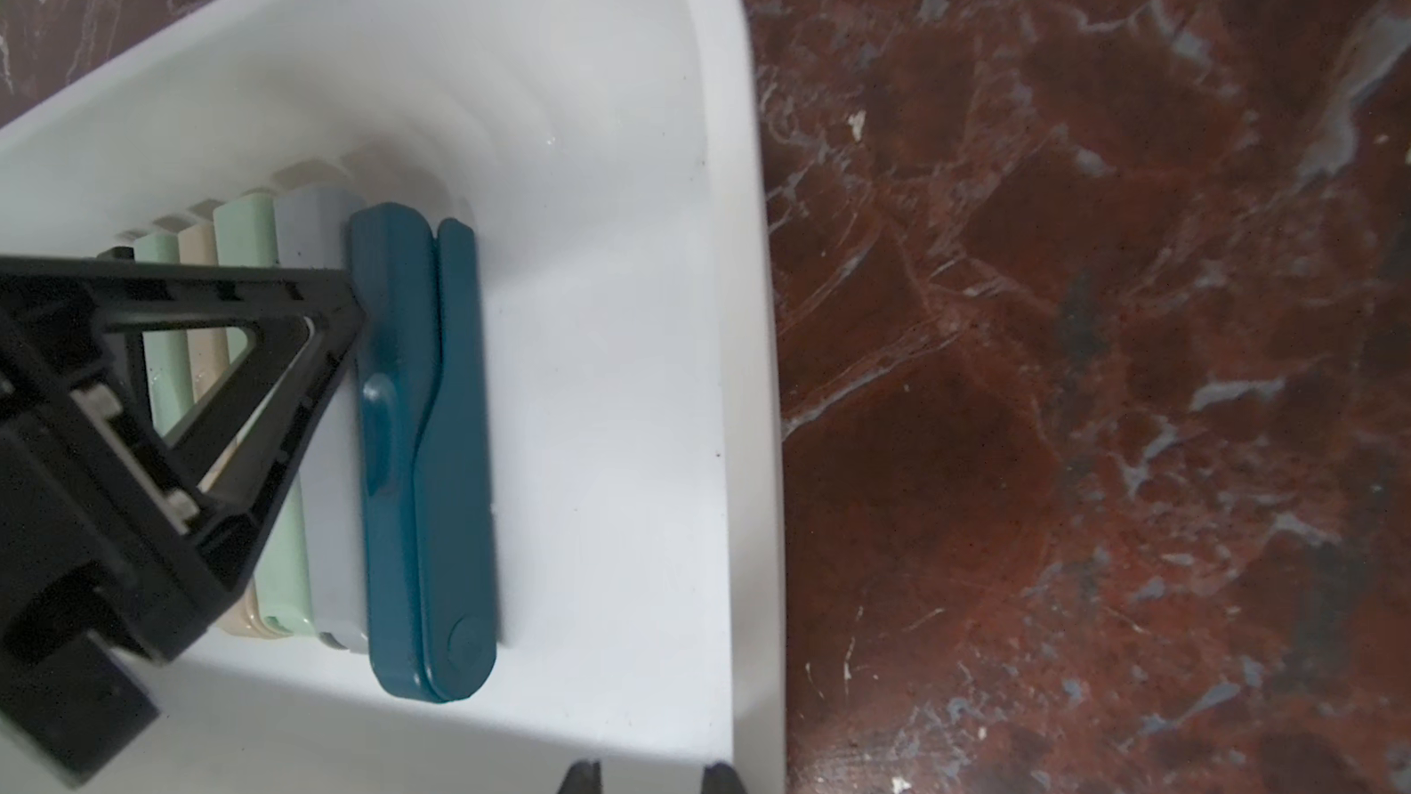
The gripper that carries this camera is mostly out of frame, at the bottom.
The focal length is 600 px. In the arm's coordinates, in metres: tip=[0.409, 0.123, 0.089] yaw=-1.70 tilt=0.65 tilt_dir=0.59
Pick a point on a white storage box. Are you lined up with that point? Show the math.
White storage box: at (501, 61)
Where the gripper would land if lowered vertically: (776, 644)
Offset right in the image ≈ -0.061 m
Offset up in the image ≈ 0.142 m
Image right, in the arm's axes = (cos(yaw), sin(yaw)) = (cos(-1.70), sin(-1.70)) = (-0.129, -0.992)
Image up, in the arm's axes = (-sin(yaw), cos(yaw)) = (0.992, -0.129)
Move = offset right · image right + offset up · image up = -0.061 · (-0.129, -0.992) + 0.142 · (0.992, -0.129) = (0.149, 0.042) m
Target = tip + move = (0.409, 0.123) + (0.149, 0.042) = (0.558, 0.165) m
Length of the move = √(0.149² + 0.042²) = 0.155 m
Lined up (within 0.02 m)? 0.155 ≥ 0.02, so no
